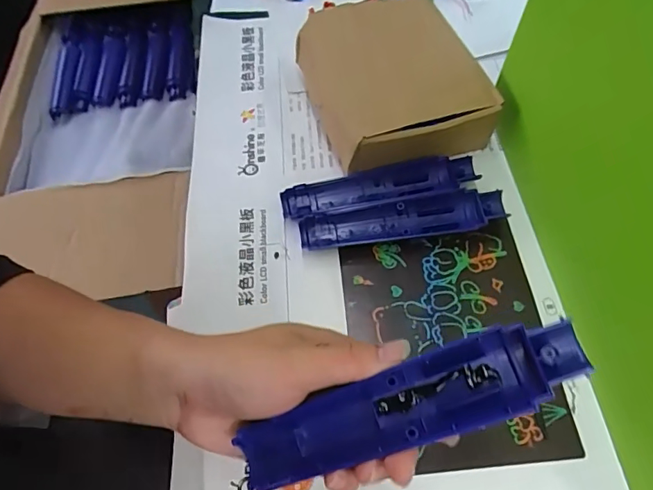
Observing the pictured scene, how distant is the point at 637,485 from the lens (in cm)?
59.9

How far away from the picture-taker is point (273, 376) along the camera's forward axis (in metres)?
0.235

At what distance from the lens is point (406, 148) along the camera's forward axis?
1.373 ft

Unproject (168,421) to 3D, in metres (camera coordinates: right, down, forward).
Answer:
(-0.083, 0.093, 0.268)

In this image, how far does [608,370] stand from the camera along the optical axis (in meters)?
0.598

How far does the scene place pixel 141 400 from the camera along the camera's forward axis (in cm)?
27.0

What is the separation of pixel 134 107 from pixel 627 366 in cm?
73.2

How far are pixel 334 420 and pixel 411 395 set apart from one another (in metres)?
0.040

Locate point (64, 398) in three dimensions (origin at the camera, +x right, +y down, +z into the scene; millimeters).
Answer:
(-154, 90, 300)

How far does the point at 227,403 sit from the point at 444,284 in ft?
0.691

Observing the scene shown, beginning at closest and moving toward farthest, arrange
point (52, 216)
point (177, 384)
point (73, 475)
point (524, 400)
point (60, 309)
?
point (524, 400) < point (177, 384) < point (60, 309) < point (73, 475) < point (52, 216)

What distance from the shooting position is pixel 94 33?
2.542 feet

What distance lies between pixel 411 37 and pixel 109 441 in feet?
1.365

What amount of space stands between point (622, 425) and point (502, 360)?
1.575 feet

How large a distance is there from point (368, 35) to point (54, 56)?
568mm

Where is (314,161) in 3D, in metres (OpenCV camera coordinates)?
(-0.011, -0.078, 0.468)

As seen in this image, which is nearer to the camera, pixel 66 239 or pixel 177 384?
pixel 177 384

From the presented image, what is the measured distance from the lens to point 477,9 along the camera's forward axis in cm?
54.9

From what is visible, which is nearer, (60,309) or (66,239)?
(60,309)

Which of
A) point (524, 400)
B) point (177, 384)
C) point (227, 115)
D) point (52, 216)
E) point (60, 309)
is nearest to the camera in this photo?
point (524, 400)

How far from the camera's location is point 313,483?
1.058ft

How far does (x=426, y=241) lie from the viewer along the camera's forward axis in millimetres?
411

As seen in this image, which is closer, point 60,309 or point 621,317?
point 60,309
